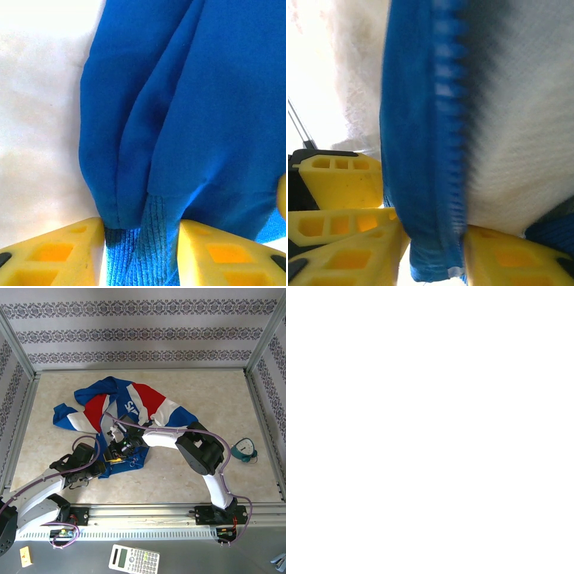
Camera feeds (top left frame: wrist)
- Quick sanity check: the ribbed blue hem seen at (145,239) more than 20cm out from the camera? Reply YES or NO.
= NO
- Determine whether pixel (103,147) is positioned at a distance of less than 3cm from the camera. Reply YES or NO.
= NO
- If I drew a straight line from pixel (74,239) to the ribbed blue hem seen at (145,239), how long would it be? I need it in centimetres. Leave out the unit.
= 2.3
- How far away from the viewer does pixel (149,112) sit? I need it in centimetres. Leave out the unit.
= 7.7
